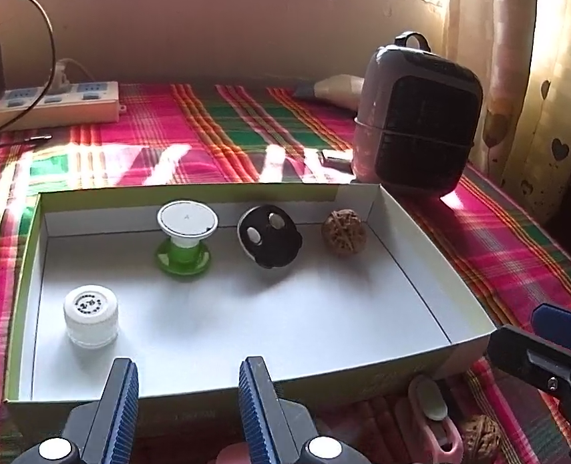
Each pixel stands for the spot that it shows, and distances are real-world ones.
The point at (344, 369) is how far from the point at (531, 217)?
406 millimeters
What's the z-distance of the point at (531, 217) from the camera?
443 millimeters
Let me know the depth of the point at (29, 336).
157 millimeters
The point at (273, 116) — depth?
487 millimeters
In the actual world, the point at (273, 116) is how far from the point at (345, 3)?
272 millimeters
